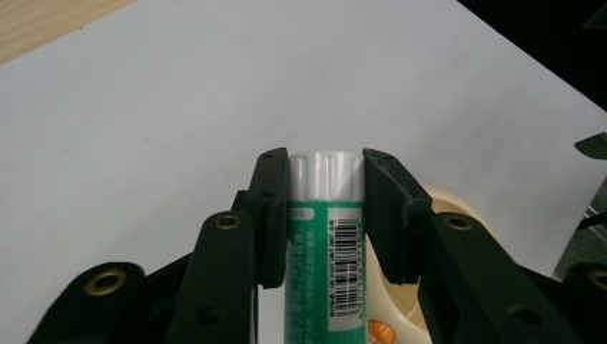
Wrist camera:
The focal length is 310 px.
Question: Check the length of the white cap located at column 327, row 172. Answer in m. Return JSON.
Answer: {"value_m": 0.022}

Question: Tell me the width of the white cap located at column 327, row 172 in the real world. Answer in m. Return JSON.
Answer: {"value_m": 0.014}

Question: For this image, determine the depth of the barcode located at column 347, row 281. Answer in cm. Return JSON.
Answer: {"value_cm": 8.5}

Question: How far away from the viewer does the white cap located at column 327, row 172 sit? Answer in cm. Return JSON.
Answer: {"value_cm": 9.1}

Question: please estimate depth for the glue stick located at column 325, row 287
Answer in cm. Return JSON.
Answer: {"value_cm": 8.3}

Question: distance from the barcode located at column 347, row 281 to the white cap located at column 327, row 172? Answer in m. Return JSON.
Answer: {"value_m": 0.031}

